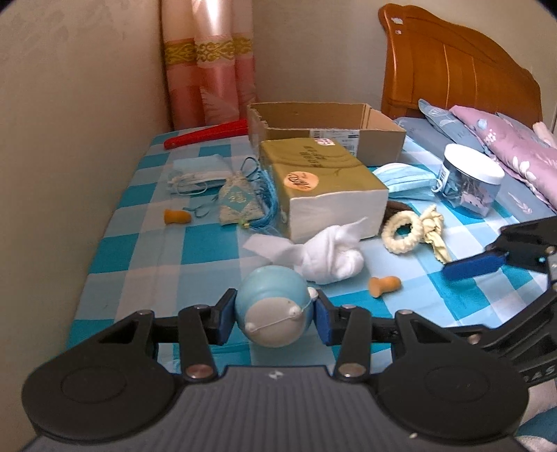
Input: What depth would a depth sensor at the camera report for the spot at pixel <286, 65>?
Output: Estimated at 1.026 m.
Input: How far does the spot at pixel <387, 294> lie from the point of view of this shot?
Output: 0.201 m.
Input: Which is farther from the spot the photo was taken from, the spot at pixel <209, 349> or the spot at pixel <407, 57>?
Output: I think the spot at pixel <407, 57>.
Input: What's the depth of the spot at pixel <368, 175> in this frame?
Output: Maybe 0.233 m.
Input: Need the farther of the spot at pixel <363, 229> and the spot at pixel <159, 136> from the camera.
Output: The spot at pixel <159, 136>, I'd say.
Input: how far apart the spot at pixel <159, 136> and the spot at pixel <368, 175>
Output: It's about 0.467 m.
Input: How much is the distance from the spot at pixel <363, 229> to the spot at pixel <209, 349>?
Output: Roughly 0.204 m.
